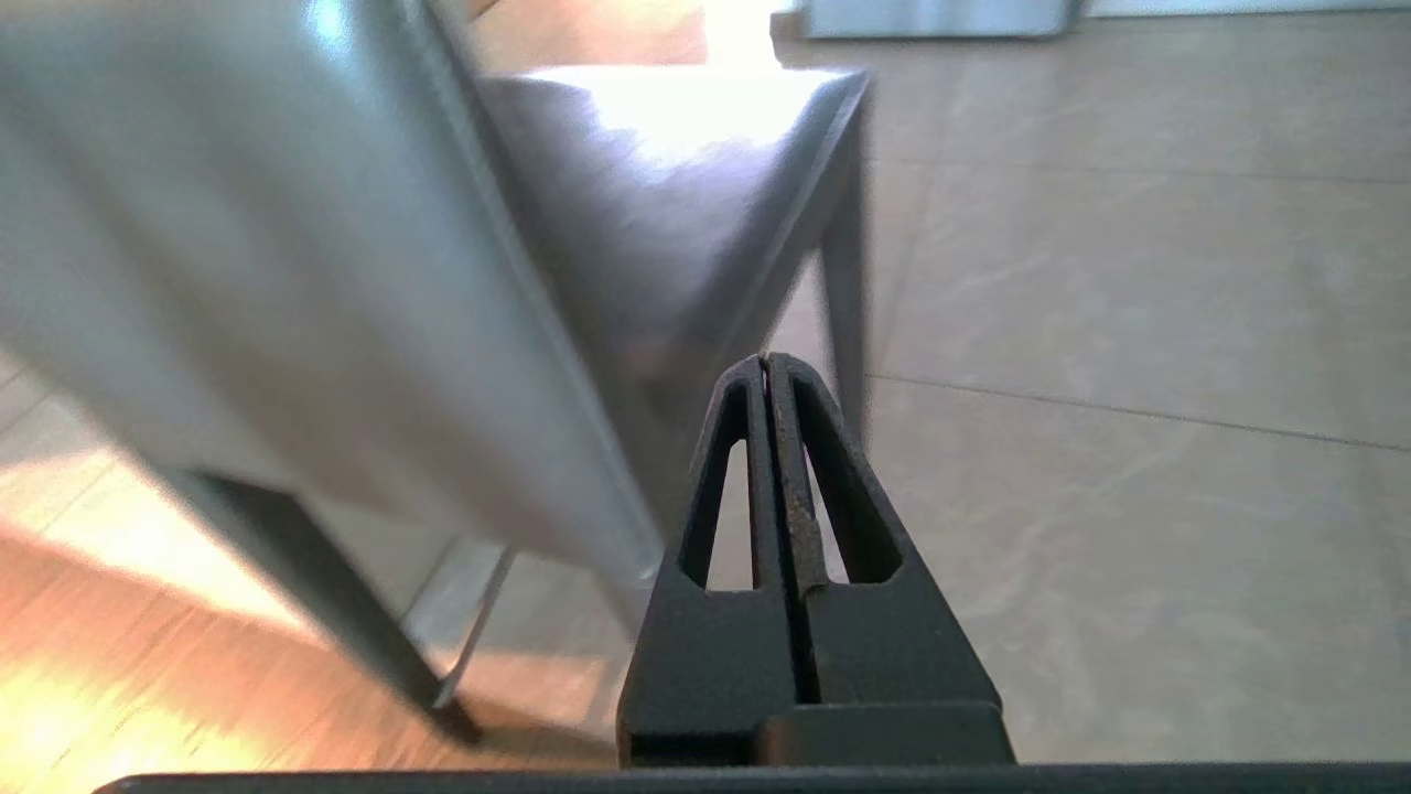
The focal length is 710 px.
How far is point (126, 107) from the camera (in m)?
0.178
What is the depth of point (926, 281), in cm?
120.5
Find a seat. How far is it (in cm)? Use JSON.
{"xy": [399, 277], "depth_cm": 19.4}
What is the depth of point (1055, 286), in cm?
114.9
